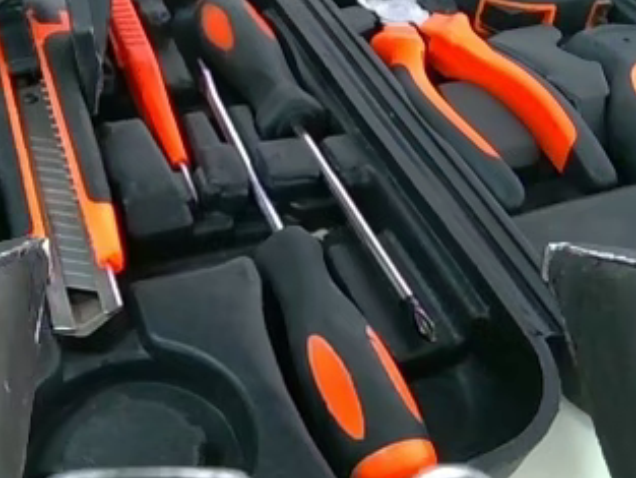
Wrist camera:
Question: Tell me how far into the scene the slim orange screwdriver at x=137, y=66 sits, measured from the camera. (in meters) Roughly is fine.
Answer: 0.28 m.

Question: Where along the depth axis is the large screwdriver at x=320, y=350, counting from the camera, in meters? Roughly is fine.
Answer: 0.20 m.

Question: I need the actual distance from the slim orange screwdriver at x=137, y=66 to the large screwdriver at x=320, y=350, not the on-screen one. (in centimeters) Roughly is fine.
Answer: 13 cm.

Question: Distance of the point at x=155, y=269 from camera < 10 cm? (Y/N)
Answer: N.

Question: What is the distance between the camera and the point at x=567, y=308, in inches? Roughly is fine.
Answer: 4 in.

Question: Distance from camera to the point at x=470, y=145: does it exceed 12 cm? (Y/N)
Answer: Y.

